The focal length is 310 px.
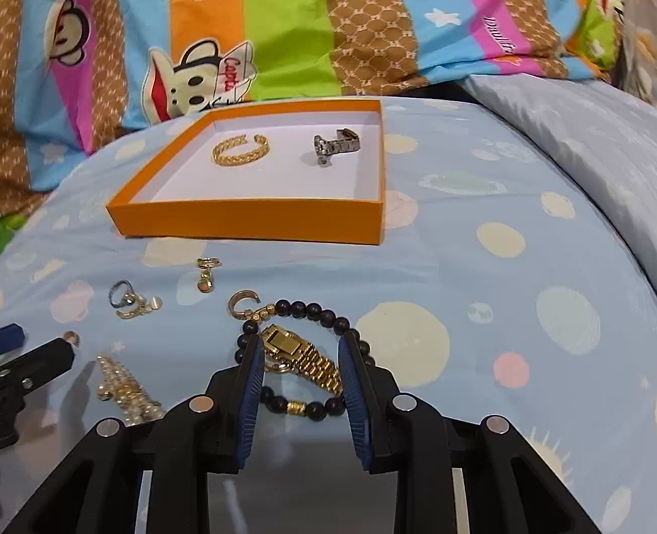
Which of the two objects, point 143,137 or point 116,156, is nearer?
point 116,156

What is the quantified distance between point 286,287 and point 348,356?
0.253 ft

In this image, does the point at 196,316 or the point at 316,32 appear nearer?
the point at 196,316

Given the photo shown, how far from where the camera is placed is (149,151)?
34.3cm

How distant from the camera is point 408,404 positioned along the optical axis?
75 mm

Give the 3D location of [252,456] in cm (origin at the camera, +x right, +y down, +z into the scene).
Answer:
(-3.0, 7.9, 11.1)

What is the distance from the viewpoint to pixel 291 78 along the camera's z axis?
0.441 meters

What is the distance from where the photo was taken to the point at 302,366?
0.132m

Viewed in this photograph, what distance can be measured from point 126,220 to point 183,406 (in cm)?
19.4

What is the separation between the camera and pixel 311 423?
121 mm

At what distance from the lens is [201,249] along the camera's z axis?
0.200 metres

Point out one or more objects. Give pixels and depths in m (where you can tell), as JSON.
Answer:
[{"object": "gold watch", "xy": [301, 355], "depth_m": 0.132}, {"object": "gold bangle", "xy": [242, 150]}, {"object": "pearl bracelet", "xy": [127, 385]}, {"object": "pale blue pillow", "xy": [627, 155]}, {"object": "pendant", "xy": [206, 277], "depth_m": 0.177}, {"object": "black bead bracelet", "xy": [314, 315]}]

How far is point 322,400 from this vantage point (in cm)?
12.8

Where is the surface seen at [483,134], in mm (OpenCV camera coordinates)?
(182, -151, 307)

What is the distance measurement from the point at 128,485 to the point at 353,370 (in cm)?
7.4

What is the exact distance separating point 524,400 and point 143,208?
259 millimetres

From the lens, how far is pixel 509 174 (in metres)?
0.243

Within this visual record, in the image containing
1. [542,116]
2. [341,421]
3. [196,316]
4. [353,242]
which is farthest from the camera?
[542,116]
